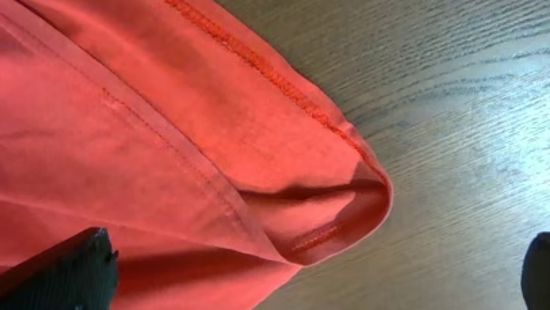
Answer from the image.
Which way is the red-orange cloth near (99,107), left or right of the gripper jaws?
Left, no doubt.

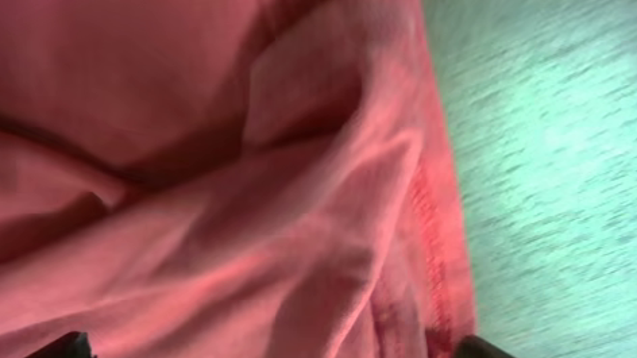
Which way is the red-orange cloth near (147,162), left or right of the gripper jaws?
Left, no doubt.

